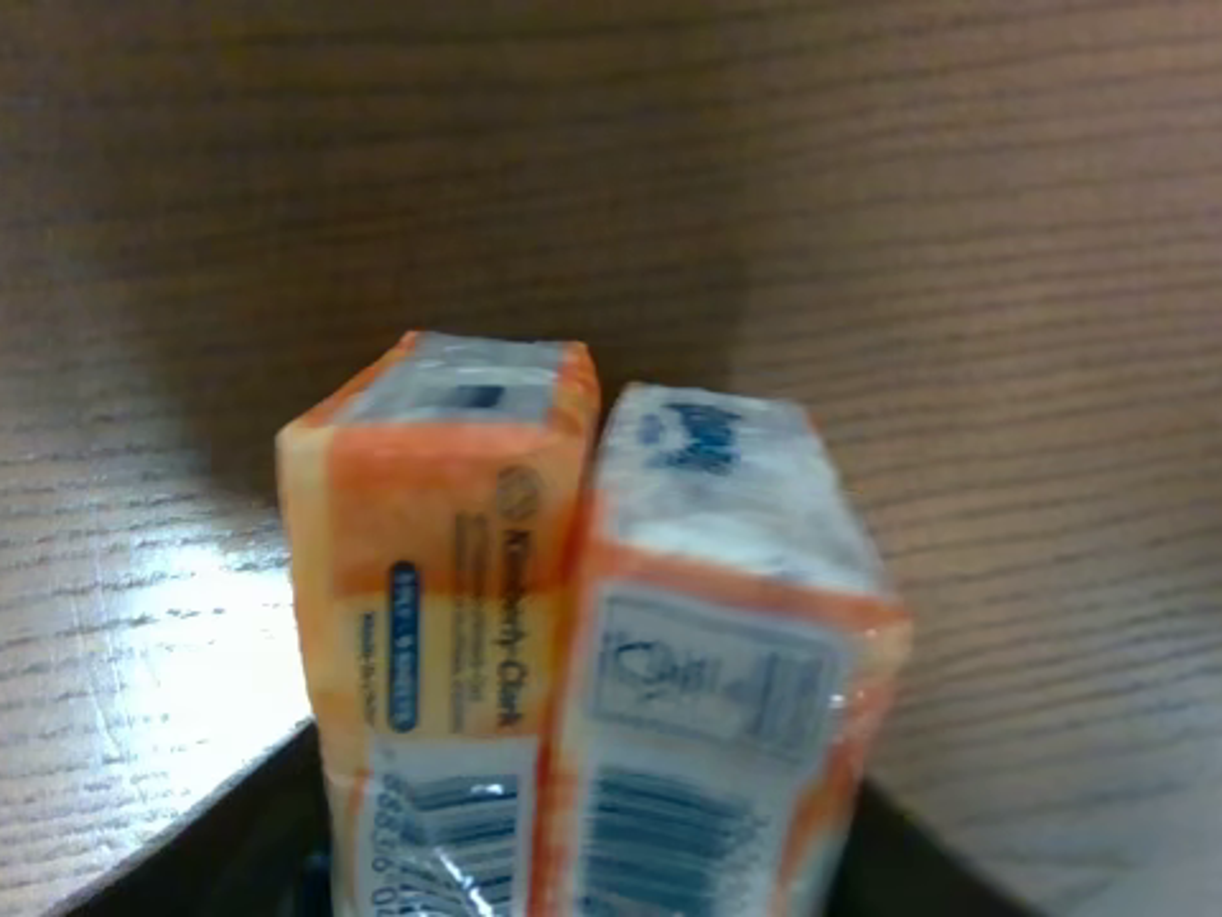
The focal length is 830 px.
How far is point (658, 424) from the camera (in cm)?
8.5
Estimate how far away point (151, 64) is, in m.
0.098
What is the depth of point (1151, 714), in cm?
16.3
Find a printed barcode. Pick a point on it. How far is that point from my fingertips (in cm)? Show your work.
Where the fingertips would meet: pixel (534, 752), depth ≈ 9.5 cm
Printed barcode: pixel (670, 836), depth ≈ 6.2 cm
Forward = object depth - fingertip depth = 6.2 - 9.5 = -3.3 cm
Right of the fingertips ≈ 1.1 cm
Down from the fingertips ≈ -0.5 cm
Distance = √(forward² + right² + down²) = √((-3.3)² + 1.1² + (-0.5)²) = 3.5 cm
